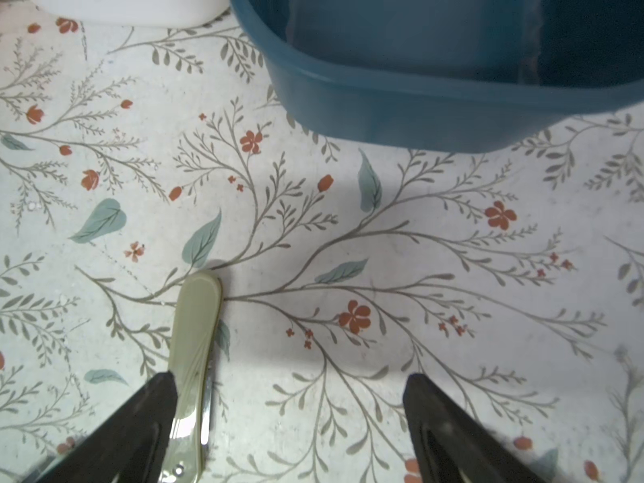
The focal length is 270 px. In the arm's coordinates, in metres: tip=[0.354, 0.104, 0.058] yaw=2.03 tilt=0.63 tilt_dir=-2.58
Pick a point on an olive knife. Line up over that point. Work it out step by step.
Olive knife: at (195, 334)
Spot straight below the gripper: (297, 356)
Gap right in the image ≈ -0.055 m
Gap up in the image ≈ 0.009 m
Image right, in the arm's axes = (cos(yaw), sin(yaw)) = (cos(2.03), sin(2.03)) = (-0.443, 0.896)
Image up, in the arm's axes = (-sin(yaw), cos(yaw)) = (-0.896, -0.443)
Move = gap right · image right + gap up · image up = -0.055 · (-0.443, 0.896) + 0.009 · (-0.896, -0.443) = (0.016, -0.053) m
New position = tip + move = (0.354, 0.104) + (0.016, -0.053) = (0.370, 0.051) m
Distance to move = √(0.016² + (-0.053)²) = 0.055 m
Lined up before moving (within 0.02 m)? 0.055 ≥ 0.02, so no
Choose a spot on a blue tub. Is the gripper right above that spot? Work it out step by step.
Blue tub: at (388, 121)
Spot straight below the gripper: (297, 356)
Gap right in the image ≈ 0.041 m
Gap up in the image ≈ 0.100 m
Image right, in the arm's axes = (cos(yaw), sin(yaw)) = (cos(2.03), sin(2.03)) = (-0.443, 0.896)
Image up, in the arm's axes = (-sin(yaw), cos(yaw)) = (-0.896, -0.443)
Move = gap right · image right + gap up · image up = 0.041 · (-0.443, 0.896) + 0.100 · (-0.896, -0.443) = (-0.108, -0.008) m
New position = tip + move = (0.354, 0.104) + (-0.108, -0.008) = (0.246, 0.096) m
Distance to move = √((-0.108)² + (-0.008)²) = 0.108 m
Lined up (within 0.02 m)? 0.108 ≥ 0.02, so no
